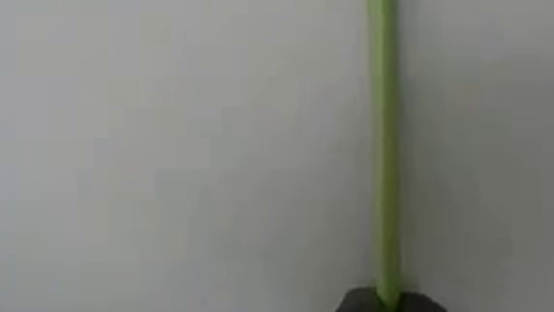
Going straight from the surface at (x=343, y=76) to the surface at (x=287, y=175) covers 2 cm.
Looking through the camera, the surface at (x=343, y=76) is about 10 cm away.
The straight-line distance between the surface at (x=491, y=167) and the surface at (x=351, y=297) is 3 cm.
From the surface at (x=200, y=26) to the surface at (x=425, y=24) it is 4 cm.
In camera coordinates, the surface at (x=124, y=105) has a depth of 11 cm.
The surface at (x=351, y=297) lies at roughly 10 cm from the camera.
